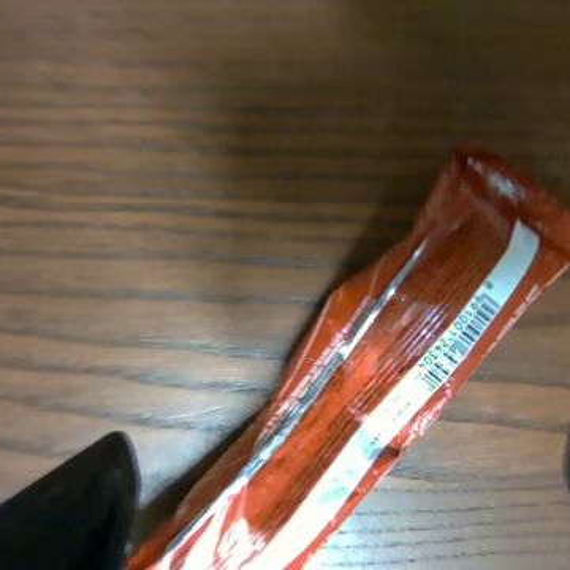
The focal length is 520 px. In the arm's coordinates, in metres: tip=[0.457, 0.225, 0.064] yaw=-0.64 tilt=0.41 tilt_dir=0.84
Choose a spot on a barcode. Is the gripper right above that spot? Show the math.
Barcode: pixel (459, 339)
Where the gripper would land: (330, 400)
Offset right in the picture ≈ 0.036 m
Offset up in the picture ≈ 0.018 m
Picture right, in the arm's axes = (cos(yaw), sin(yaw)) = (cos(-0.64), sin(-0.64)) = (0.802, -0.597)
Picture up, in the arm's axes = (-sin(yaw), cos(yaw)) = (0.597, 0.802)
Move = offset right · picture right + offset up · picture up = 0.036 · (0.802, -0.597) + 0.018 · (0.597, 0.802) = (0.040, -0.007) m
Goal = tip + move = (0.457, 0.225) + (0.040, -0.007) = (0.497, 0.218) m
Distance to move = √(0.040² + (-0.007)²) = 0.041 m
Lined up (within 0.02 m)? 0.041 ≥ 0.02, so no
